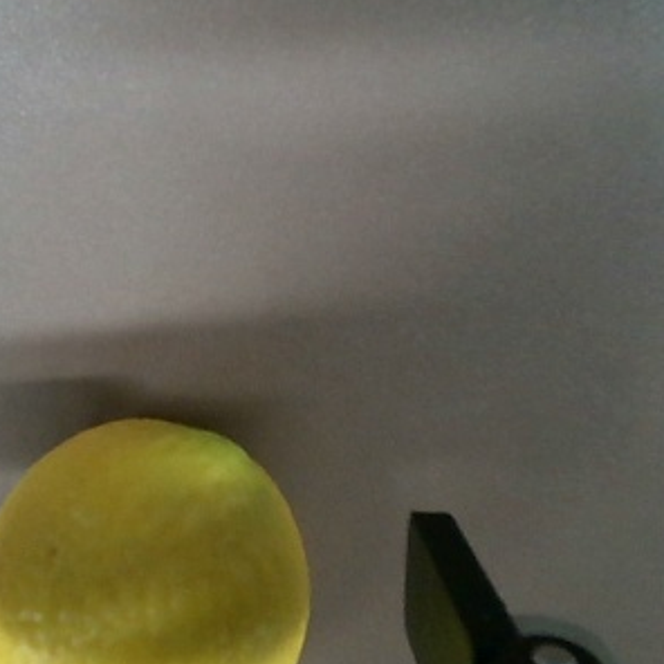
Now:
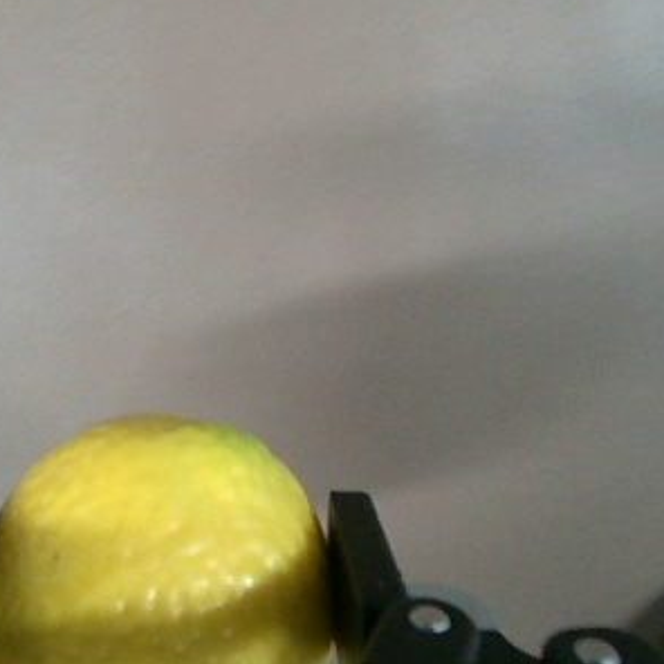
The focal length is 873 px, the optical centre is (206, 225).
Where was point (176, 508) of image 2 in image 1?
moved
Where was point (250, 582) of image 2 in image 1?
moved
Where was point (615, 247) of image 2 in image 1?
out of view
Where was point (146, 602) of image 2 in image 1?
moved
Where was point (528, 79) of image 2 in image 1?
out of view
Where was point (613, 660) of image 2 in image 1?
on the gripper
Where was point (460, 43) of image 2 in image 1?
out of view
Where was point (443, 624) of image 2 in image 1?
on the gripper
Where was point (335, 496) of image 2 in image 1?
on the gripper
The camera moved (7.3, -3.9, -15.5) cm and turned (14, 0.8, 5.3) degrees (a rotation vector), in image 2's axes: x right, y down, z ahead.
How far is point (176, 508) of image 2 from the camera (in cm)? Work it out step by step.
Match in image 1: it moved, so can't triangulate
Estimated depth: about 12.5 cm
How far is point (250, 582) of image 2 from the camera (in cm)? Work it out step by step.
Match in image 1: it moved, so can't triangulate
Estimated depth: about 12.2 cm
